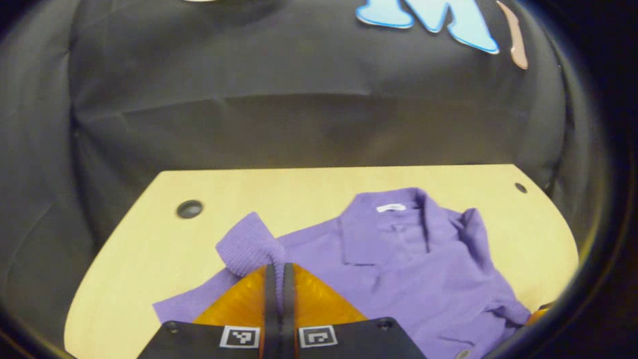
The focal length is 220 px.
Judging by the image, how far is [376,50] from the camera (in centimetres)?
35.7

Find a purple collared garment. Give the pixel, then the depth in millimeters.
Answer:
(422, 265), 236 millimeters

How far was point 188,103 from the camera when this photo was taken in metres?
0.42

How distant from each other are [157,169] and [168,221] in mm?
325

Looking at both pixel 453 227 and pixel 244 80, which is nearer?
pixel 453 227

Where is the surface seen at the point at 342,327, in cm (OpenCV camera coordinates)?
(1.4, 7.0, 7.1)

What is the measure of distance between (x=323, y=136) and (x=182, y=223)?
35.7 centimetres

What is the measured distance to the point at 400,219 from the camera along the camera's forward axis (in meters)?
0.32

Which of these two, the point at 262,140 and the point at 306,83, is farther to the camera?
the point at 262,140

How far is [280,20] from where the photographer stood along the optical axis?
1.063 ft

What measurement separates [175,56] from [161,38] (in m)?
0.09

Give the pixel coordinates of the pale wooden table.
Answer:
(136, 279)

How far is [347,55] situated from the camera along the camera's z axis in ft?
1.20

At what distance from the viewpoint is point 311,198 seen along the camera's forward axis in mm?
397

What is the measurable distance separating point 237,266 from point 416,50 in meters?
0.52

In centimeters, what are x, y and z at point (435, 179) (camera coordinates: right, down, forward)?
(28.5, 0.1, 47.4)

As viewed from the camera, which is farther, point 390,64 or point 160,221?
point 390,64

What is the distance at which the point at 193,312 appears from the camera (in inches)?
6.19

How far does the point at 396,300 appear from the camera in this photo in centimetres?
19.3
